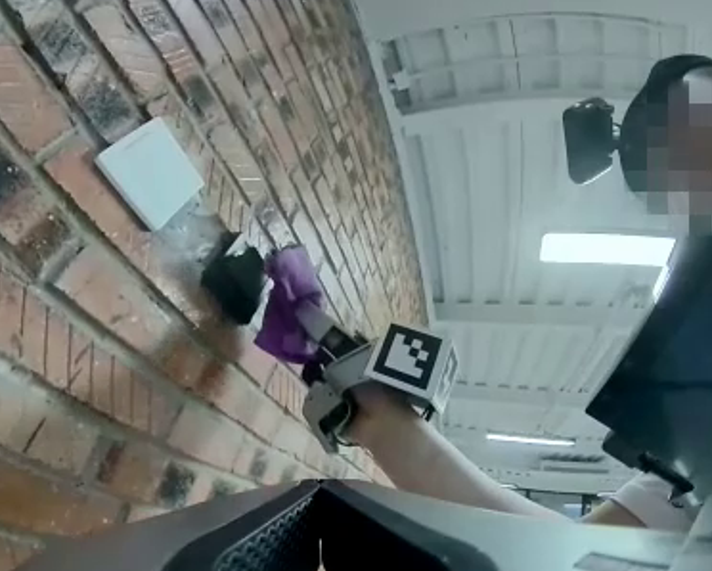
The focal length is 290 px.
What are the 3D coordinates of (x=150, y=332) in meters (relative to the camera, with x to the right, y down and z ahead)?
(-0.197, 0.041, 0.232)

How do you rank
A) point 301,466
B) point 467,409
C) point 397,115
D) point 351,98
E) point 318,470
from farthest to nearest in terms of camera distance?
1. point 467,409
2. point 397,115
3. point 351,98
4. point 318,470
5. point 301,466

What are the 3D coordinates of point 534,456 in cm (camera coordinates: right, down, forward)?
(268.7, 236.8, 351.1)

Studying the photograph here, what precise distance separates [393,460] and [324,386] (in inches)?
4.00

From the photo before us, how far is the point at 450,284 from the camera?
2185 mm

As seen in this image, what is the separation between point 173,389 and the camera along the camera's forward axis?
24.8 centimetres

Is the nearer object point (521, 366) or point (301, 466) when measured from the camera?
point (301, 466)

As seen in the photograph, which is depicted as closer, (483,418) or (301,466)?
(301,466)

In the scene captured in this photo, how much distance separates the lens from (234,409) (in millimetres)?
329

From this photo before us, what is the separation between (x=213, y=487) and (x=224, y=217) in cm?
34.3

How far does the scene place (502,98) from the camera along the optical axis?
3.855 feet

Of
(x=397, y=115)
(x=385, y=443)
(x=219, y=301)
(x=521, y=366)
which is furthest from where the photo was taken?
(x=521, y=366)

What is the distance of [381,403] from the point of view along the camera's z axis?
265 mm

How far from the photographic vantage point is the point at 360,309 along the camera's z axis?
755 millimetres

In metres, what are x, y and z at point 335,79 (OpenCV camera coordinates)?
(-0.036, -0.523, 0.667)

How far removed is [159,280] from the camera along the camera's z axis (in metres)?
0.247

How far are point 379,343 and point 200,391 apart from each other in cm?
20.8

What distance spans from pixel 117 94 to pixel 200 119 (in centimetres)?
10.6

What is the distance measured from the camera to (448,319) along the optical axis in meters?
2.263

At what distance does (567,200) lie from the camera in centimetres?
149.1

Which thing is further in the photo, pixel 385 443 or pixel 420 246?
pixel 420 246

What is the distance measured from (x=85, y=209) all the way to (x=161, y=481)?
27.8cm

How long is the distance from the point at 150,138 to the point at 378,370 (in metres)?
0.317
